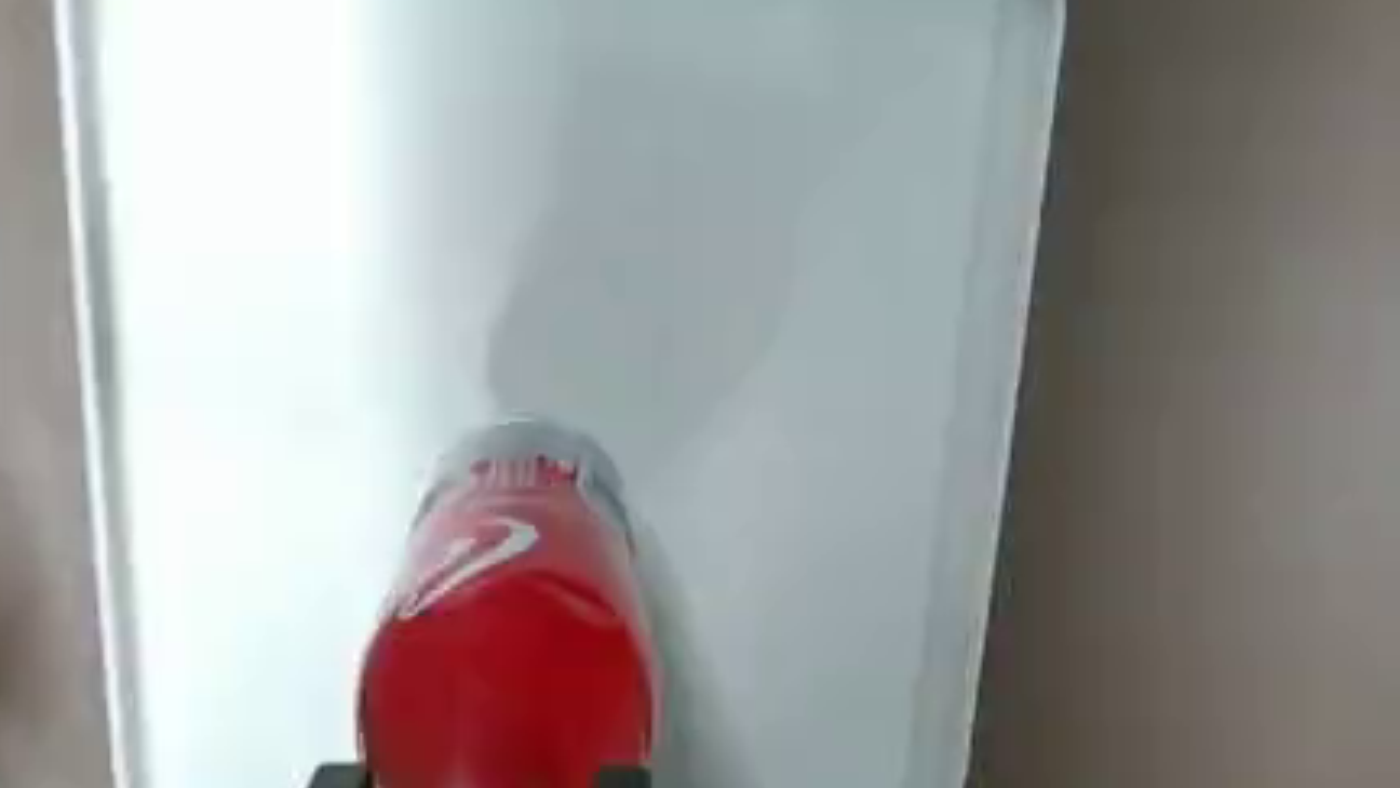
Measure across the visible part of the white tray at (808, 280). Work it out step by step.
True size ~ 28.1 cm
Edges: (81, 391), (1013, 430)
Apparent size = sqrt((1013 - 81)**2 + (430 - 391)**2) = 933 px
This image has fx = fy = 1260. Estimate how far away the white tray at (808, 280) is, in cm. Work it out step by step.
Depth = focal length * true size / apparent size = 1260 * 28.1 / 933 = 37.9 cm
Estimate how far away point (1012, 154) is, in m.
0.365
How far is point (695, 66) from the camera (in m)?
0.353
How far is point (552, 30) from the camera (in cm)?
34.9
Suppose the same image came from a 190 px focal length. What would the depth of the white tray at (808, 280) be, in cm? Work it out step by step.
Depth = focal length * true size / apparent size = 190 * 28.1 / 933 = 5.7 cm
